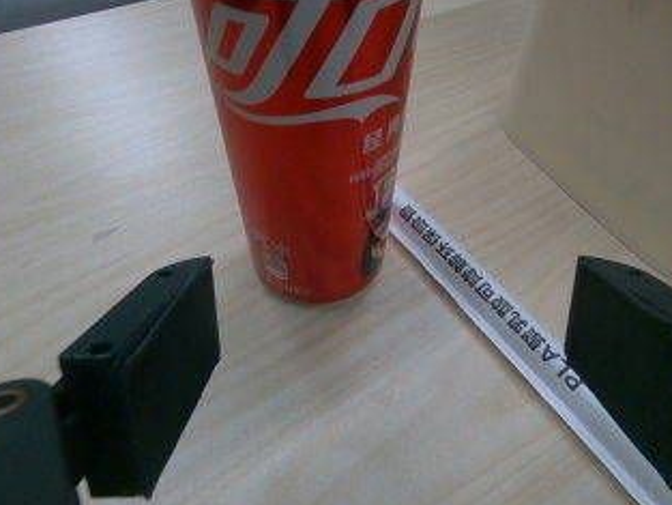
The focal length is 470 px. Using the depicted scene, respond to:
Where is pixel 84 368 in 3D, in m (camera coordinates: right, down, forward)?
(-0.034, 0.016, 0.065)

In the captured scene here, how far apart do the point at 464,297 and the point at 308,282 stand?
0.066 m

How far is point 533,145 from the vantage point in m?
0.237

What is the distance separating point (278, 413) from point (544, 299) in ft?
0.385

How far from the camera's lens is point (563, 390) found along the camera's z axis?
16.8 centimetres

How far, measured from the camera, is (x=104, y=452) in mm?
68

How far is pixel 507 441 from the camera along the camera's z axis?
15.9 cm

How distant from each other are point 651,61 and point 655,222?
0.066 m

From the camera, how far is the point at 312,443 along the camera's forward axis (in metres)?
0.159

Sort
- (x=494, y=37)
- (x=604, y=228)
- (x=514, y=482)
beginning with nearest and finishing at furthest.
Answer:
(x=514, y=482)
(x=604, y=228)
(x=494, y=37)

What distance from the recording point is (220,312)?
0.622 ft

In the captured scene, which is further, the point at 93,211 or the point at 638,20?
the point at 93,211

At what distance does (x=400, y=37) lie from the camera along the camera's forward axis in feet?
0.372

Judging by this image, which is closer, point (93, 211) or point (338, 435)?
point (338, 435)

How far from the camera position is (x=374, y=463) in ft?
0.510

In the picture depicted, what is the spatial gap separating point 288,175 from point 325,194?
0.041ft

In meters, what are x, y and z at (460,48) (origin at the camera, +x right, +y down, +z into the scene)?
(0.084, -0.137, 0.309)

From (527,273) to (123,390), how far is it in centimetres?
17.6

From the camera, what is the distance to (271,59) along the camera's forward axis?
0.351 feet

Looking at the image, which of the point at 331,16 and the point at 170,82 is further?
the point at 170,82

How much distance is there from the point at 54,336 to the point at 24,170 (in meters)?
0.102

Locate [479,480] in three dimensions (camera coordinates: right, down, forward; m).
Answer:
(0.048, 0.076, 0.152)

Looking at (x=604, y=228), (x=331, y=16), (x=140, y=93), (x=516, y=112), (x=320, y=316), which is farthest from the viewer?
(x=140, y=93)
